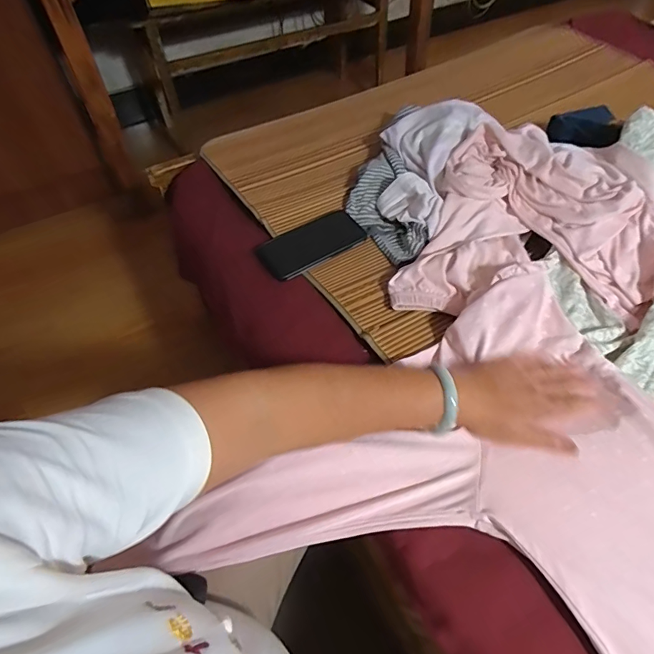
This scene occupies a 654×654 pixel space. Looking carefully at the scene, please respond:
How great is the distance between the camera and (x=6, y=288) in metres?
1.347

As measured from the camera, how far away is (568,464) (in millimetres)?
442

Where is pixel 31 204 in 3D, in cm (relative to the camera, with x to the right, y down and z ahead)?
(-95.2, -39.5, 140.2)

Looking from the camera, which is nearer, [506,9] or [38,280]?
[38,280]

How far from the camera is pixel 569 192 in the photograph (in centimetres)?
64.8

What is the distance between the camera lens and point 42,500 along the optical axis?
22.4cm

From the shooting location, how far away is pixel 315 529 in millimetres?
433

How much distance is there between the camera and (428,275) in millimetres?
596

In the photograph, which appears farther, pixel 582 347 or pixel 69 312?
pixel 69 312

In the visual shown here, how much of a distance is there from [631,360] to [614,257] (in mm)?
157

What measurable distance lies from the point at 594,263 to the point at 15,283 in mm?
1537

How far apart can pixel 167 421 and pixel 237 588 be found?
10.25 inches

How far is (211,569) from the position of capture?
17.23 inches

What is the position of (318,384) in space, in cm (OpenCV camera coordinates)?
(-0.8, 5.0, 37.7)

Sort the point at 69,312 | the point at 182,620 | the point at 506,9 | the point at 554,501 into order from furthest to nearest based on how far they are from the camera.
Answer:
the point at 506,9, the point at 69,312, the point at 554,501, the point at 182,620

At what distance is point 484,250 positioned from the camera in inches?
23.74

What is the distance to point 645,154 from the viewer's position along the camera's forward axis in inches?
24.59

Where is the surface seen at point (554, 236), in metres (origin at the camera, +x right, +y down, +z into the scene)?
(0.325, -0.129, 0.621)

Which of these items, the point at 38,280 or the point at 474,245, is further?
the point at 38,280

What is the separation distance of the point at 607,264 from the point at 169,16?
4.421 ft

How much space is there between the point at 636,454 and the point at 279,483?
0.370m

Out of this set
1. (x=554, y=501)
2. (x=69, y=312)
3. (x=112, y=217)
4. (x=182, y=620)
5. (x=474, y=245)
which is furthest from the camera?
(x=112, y=217)

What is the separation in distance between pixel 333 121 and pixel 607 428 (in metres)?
0.725
